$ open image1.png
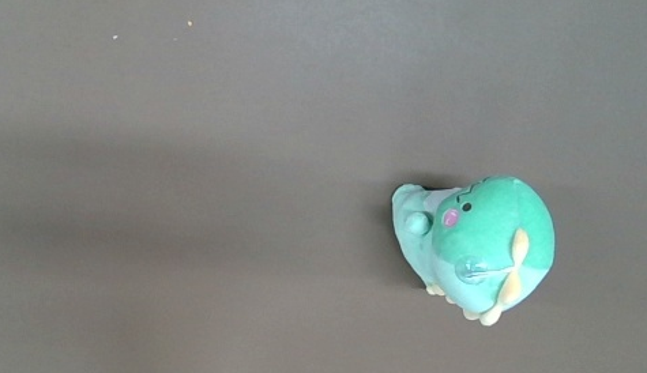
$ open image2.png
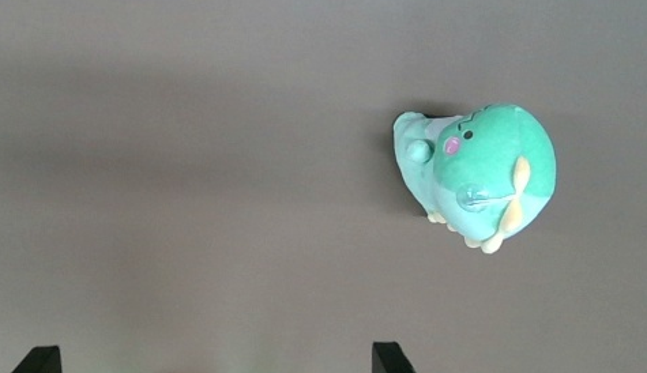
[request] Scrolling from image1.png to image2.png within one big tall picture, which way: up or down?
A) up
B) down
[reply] B
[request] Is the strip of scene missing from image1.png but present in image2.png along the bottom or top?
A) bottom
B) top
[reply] A
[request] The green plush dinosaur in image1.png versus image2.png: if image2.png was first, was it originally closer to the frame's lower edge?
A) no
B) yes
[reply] A
